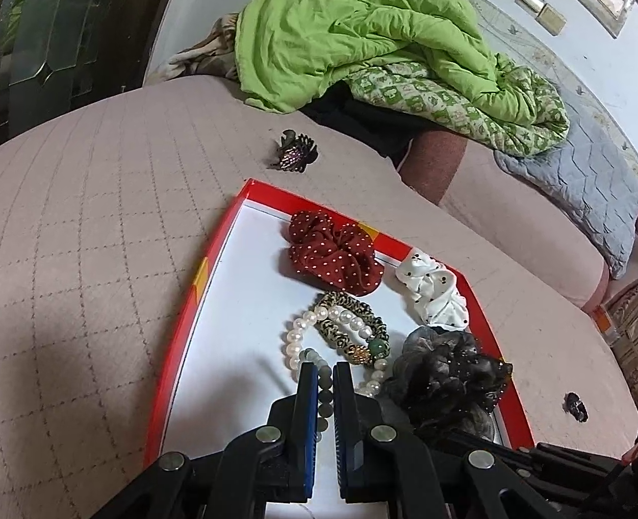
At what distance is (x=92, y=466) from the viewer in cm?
9.0

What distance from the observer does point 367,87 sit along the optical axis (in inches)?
23.28

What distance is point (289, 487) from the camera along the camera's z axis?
5.9cm

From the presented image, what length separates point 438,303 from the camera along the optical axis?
10.16 inches

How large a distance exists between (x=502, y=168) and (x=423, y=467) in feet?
2.429

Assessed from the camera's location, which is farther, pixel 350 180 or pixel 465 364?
pixel 350 180

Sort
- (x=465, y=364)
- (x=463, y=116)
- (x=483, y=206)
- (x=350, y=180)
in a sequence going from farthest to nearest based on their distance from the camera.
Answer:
1. (x=483, y=206)
2. (x=463, y=116)
3. (x=350, y=180)
4. (x=465, y=364)

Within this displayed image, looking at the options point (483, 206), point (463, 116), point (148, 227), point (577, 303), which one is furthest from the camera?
point (577, 303)

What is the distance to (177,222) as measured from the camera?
0.236 metres

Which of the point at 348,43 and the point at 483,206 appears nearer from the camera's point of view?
the point at 348,43

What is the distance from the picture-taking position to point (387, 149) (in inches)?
26.37

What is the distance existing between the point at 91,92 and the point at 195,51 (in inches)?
14.79

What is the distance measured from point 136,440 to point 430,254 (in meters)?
0.398

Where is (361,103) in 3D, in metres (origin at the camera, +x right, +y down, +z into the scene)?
(0.090, -0.339, 0.612)

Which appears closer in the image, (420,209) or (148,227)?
(148,227)

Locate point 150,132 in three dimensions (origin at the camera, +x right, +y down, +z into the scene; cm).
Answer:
(-21.3, -16.7, 33.5)

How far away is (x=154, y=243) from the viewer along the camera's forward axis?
207 mm

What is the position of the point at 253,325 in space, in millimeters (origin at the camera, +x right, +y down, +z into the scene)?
(-41, 40, 188)

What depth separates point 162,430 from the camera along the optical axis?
116 millimetres

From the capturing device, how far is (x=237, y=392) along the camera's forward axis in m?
0.150

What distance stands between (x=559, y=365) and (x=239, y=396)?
495 millimetres

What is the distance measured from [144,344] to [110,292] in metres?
0.043

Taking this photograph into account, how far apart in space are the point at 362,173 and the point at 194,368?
17.57 inches
